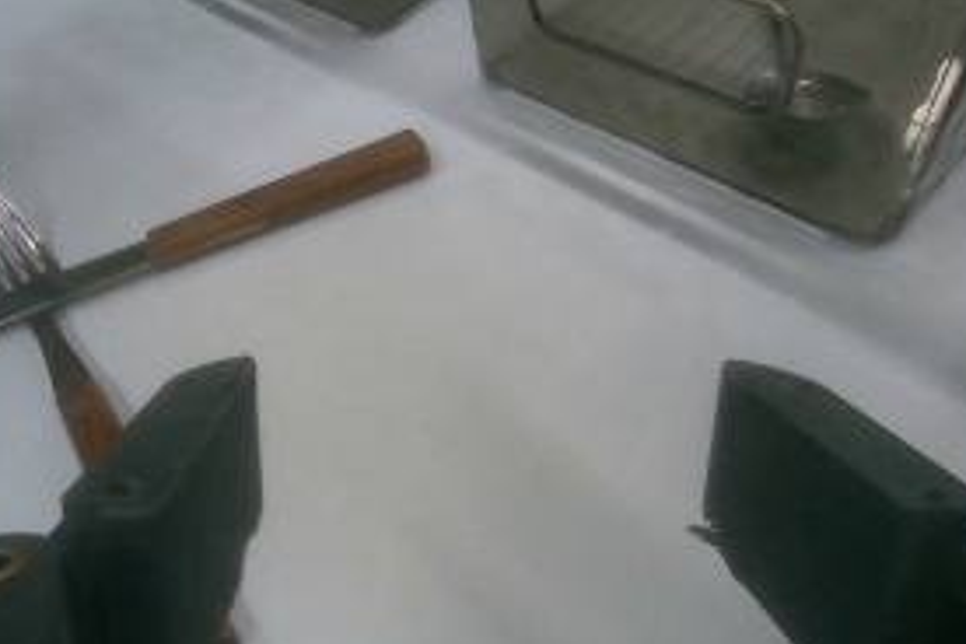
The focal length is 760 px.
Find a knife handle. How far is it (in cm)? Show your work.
Pixel: (386, 162)
Edge pixels: (147, 254), (425, 147)
Span in pixels = sqrt((425 - 147)**2 + (254 - 147)**2) = 298 px
Actual span ~ 9.8 cm
Depth = focal length * actual span / span in pixels = 760 * 9.8 / 298 = 25.0 cm
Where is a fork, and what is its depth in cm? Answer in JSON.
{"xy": [12, 257], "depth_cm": 27.1}
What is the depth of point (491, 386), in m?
0.205
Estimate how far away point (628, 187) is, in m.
0.236
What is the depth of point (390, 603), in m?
0.177
